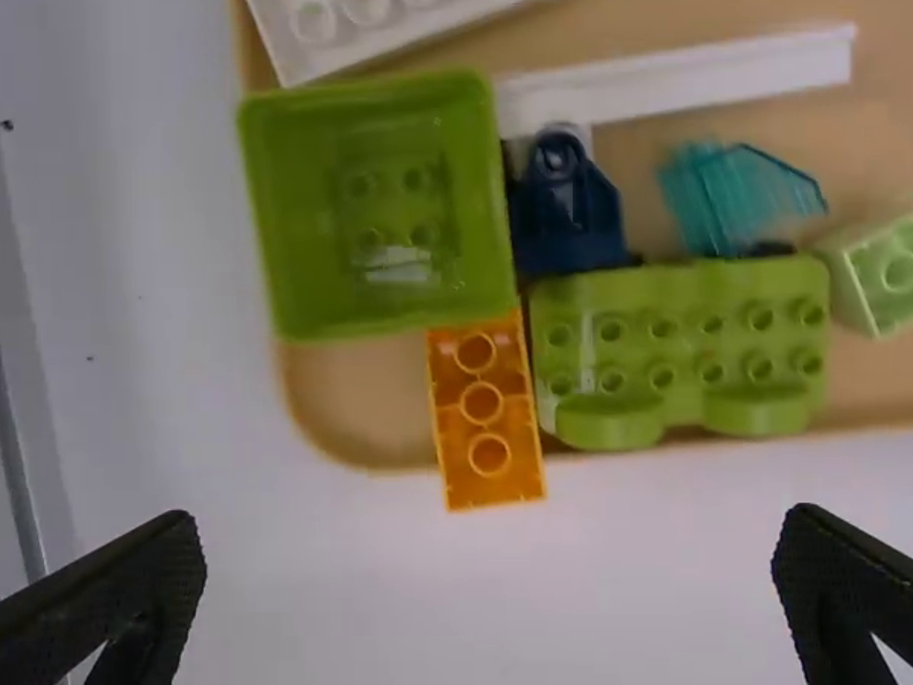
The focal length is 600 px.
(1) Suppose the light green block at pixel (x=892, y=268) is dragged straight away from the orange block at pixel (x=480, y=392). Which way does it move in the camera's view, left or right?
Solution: right
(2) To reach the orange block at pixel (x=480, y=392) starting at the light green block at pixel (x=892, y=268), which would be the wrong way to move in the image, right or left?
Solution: right
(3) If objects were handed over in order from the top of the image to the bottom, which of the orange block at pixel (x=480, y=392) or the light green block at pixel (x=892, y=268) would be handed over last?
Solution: the orange block
